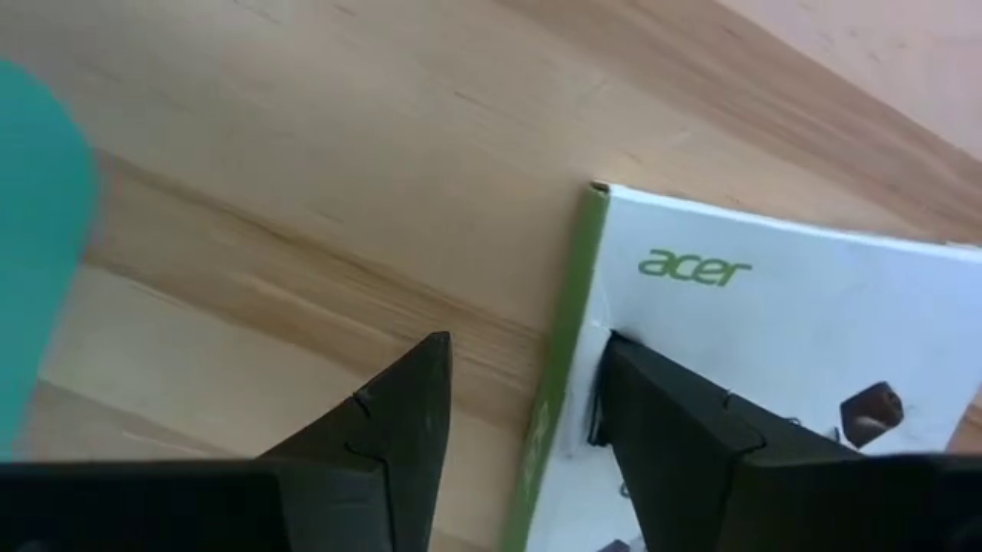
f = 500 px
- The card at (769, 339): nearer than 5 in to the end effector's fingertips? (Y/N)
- Y
